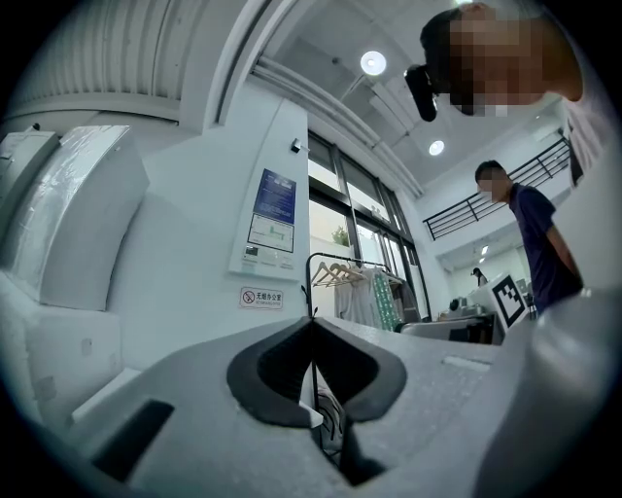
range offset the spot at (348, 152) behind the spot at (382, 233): 69 centimetres
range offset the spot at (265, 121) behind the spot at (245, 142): 31 centimetres
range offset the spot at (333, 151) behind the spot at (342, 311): 186 centimetres
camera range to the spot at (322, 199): 197 centimetres
